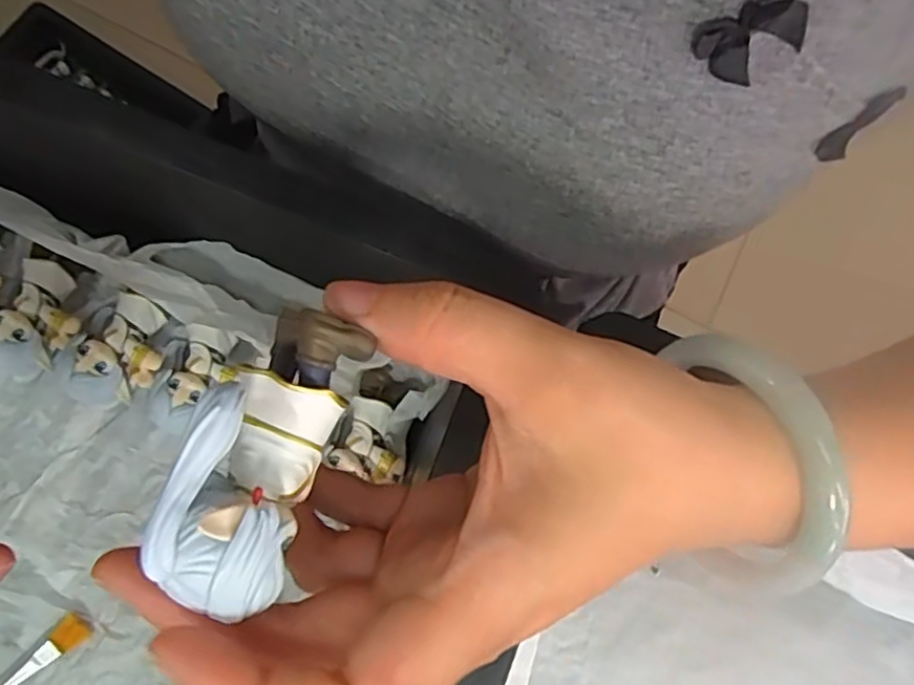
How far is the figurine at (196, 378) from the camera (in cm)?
29.8
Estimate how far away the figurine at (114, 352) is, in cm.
29.9
